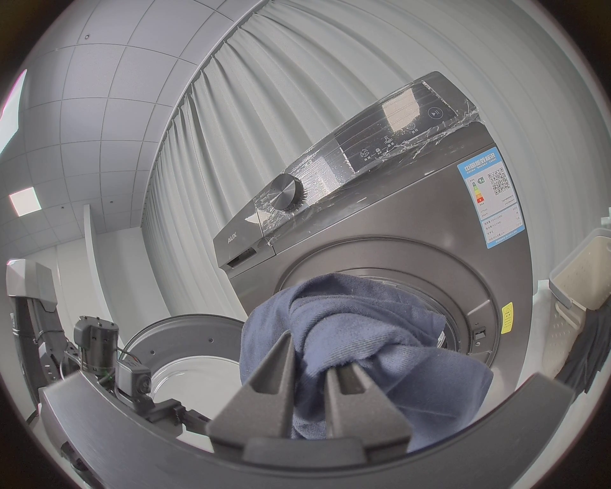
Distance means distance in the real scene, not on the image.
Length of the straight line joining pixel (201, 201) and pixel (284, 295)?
152.8 cm
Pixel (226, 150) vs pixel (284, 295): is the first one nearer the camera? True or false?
False
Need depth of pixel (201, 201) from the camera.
126.7 cm
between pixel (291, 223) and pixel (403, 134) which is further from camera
Pixel (291, 223)
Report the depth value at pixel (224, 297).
136.8 cm
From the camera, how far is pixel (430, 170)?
15.8 cm
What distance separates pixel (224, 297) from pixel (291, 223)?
141.2 cm
